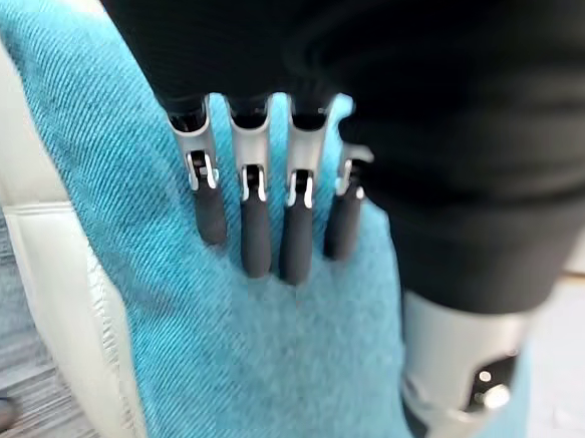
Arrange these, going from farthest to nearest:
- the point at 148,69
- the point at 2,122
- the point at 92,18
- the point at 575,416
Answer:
the point at 575,416 > the point at 2,122 > the point at 92,18 > the point at 148,69

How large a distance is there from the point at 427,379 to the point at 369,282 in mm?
86

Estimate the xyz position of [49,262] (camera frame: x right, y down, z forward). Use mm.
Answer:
(-176, 32, 233)

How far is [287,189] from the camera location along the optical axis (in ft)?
0.472

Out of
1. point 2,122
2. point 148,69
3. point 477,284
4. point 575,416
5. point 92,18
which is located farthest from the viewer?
point 575,416

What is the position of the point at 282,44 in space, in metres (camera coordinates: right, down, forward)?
(-0.002, -0.034, 0.065)

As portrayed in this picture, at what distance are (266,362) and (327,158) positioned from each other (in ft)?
0.324

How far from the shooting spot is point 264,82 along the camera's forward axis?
81mm

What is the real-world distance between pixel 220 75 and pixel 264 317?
0.105 m

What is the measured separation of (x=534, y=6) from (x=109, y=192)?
0.149m

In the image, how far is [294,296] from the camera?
146 millimetres

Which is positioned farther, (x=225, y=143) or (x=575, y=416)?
(x=575, y=416)

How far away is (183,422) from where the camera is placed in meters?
0.139

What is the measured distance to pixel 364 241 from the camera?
152 millimetres

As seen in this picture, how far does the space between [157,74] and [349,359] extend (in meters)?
0.140

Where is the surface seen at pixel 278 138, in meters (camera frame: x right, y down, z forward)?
(-0.006, -0.037, 0.149)

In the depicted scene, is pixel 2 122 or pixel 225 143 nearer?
pixel 225 143

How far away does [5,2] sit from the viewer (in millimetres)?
134

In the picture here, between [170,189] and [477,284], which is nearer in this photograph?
[477,284]

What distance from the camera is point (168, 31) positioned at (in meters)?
0.068

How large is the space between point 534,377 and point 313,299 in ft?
2.996

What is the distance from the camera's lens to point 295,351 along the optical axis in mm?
147

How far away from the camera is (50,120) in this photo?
0.134 meters
